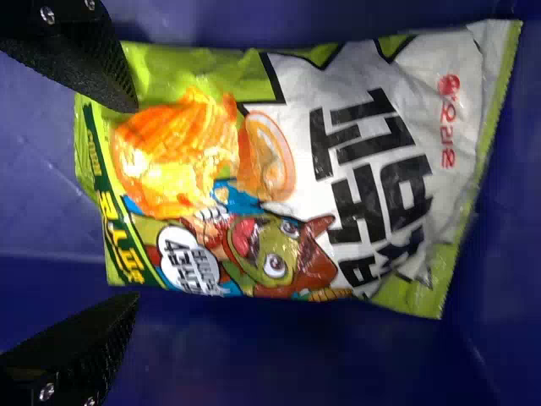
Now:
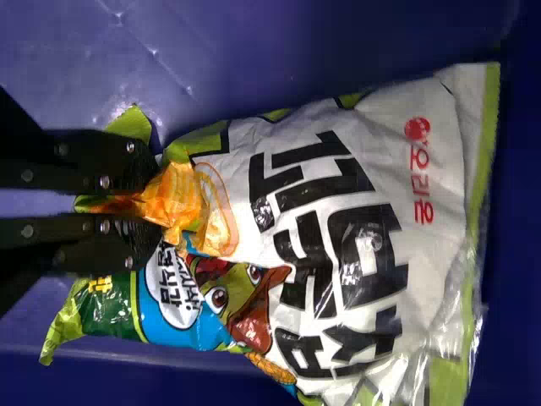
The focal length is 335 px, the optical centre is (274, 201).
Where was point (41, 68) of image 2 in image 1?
out of view
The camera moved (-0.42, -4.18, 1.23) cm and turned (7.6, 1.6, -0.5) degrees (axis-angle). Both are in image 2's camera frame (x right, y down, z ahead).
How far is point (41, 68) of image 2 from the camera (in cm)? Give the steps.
Same point in image 1: out of view, so can't triangulate
Depth ≈ 19.1 cm
